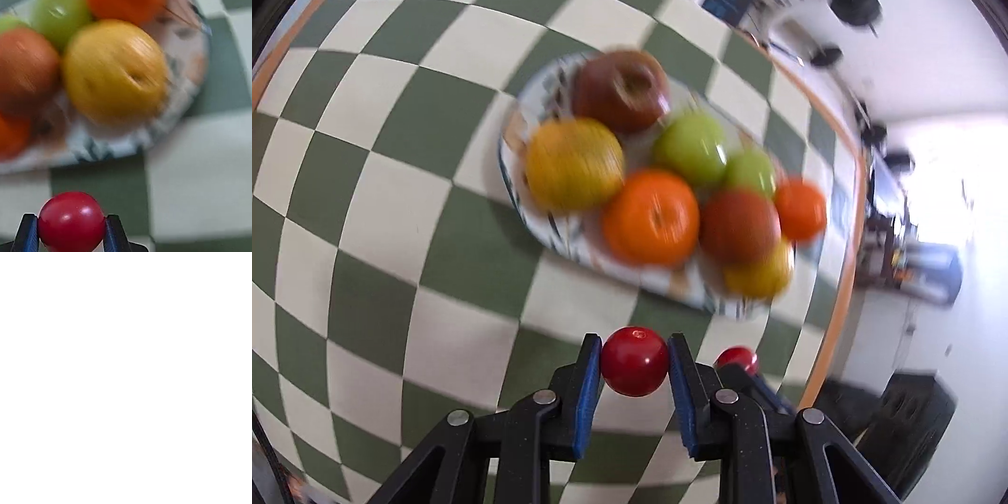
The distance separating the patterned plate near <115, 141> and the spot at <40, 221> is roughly 7cm.
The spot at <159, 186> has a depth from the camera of 17cm.
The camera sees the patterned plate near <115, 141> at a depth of 17cm.
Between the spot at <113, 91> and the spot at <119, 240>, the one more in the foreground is the spot at <119, 240>.
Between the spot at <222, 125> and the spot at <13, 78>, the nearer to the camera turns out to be the spot at <13, 78>.
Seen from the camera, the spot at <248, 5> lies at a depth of 17cm.
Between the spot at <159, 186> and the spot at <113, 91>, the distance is 8cm.
